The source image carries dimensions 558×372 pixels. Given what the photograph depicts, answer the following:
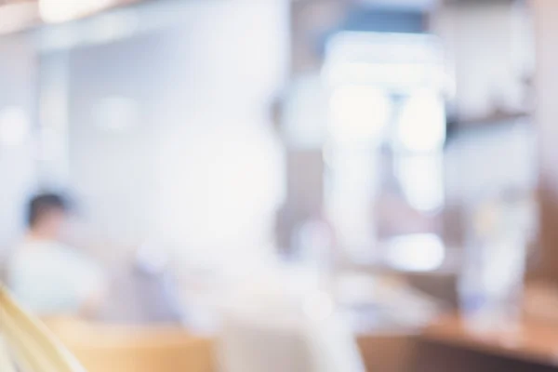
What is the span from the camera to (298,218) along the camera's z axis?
9497mm

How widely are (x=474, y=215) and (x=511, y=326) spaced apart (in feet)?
4.35

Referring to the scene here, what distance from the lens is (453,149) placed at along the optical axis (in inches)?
208

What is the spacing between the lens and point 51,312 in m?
5.83

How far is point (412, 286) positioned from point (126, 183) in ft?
17.3

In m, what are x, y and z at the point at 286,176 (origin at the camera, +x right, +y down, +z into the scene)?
(0.06, -0.07, 9.82)

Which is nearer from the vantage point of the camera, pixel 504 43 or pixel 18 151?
pixel 504 43

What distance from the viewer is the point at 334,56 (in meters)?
9.26

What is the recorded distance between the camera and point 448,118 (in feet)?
17.1

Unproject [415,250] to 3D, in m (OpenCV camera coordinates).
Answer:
(0.80, 0.38, 7.66)

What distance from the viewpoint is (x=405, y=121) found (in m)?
8.55

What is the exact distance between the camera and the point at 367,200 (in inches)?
360

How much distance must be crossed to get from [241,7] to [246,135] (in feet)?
3.52

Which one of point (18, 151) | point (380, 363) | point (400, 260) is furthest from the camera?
point (18, 151)

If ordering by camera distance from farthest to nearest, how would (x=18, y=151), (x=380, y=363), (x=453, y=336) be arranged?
(x=18, y=151), (x=380, y=363), (x=453, y=336)

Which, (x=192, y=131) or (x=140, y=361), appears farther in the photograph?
(x=192, y=131)

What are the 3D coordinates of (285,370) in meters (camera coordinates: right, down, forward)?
(0.02, 0.52, 3.68)

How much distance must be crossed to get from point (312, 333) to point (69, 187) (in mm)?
6710

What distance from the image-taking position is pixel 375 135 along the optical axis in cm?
902

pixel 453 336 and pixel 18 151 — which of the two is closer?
pixel 453 336

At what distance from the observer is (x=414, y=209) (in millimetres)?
8520

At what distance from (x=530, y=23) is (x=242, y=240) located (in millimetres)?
6010

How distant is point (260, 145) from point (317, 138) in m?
1.12
